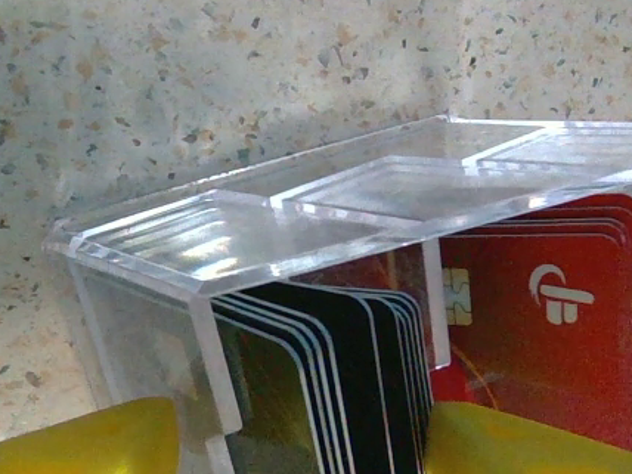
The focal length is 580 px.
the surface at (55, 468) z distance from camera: 7.1 centimeters
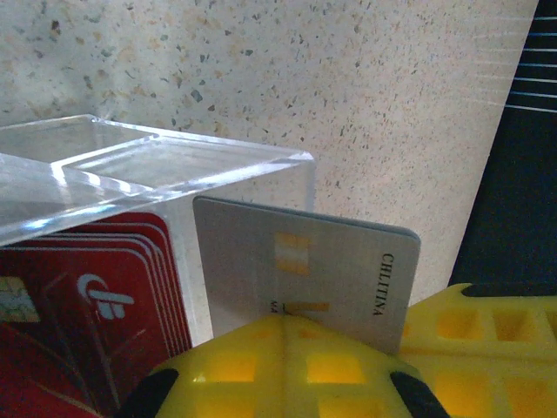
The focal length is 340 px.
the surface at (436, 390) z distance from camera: 7.2 centimeters
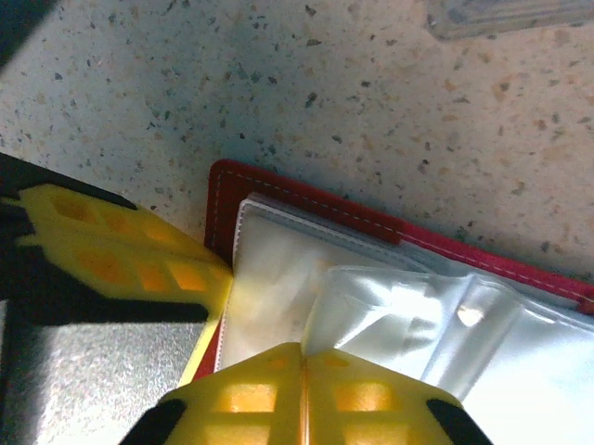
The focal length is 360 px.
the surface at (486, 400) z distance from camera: 10.2 centimeters
